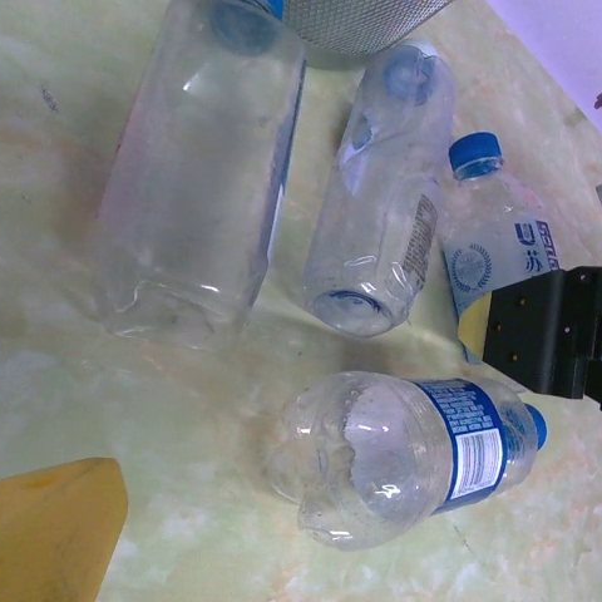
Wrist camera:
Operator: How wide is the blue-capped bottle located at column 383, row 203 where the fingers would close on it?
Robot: Looks like 5.5 centimetres.
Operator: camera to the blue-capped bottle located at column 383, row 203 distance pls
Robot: I'd say 20.8 centimetres.
